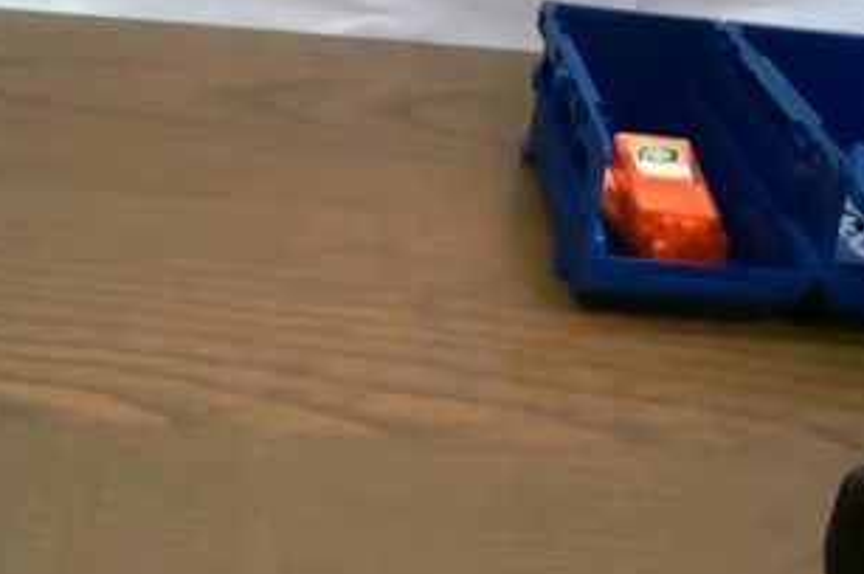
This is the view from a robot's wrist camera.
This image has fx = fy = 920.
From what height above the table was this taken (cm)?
25.0 centimeters.

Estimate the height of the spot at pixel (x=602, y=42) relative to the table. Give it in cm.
6.6 centimeters.

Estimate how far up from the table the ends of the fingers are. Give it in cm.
16.9 centimeters.

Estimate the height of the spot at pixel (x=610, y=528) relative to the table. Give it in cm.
0.0 centimeters.

